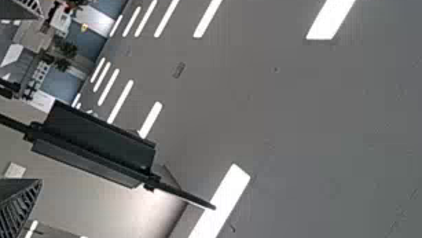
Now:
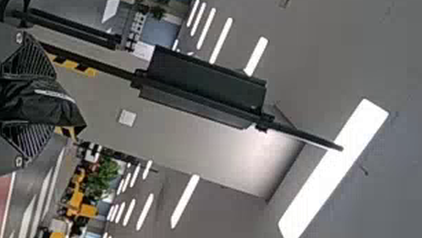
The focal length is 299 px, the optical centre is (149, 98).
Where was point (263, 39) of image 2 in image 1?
[158, 103]
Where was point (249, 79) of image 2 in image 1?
[141, 140]
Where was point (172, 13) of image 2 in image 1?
[77, 67]
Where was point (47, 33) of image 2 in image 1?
out of view
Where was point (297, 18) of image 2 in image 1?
[186, 89]
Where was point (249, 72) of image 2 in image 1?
[144, 133]
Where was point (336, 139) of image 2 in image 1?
[211, 199]
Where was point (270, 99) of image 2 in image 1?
[160, 160]
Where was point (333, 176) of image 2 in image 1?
[209, 234]
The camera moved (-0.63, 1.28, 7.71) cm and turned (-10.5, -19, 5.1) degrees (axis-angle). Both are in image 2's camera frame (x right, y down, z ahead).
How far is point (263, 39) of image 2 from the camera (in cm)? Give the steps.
Match in image 1: (158, 103)
Lens distortion: small
Corrected for the turn = (158, 103) rotated by (10.5, 19, -5.1) degrees = (261, 40)
Shift in x = 261 - 263 = -2 px, too small to triangulate
Depth by eye ≈ 417.4 cm
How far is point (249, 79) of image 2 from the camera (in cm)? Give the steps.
Match in image 1: (141, 140)
Lens distortion: small
Corrected for the turn = (141, 140) rotated by (10.5, 19, -5.1) degrees = (244, 81)
Shift in x = 244 - 249 = -5 px, too small to triangulate
Depth by eye ≈ 173.3 cm
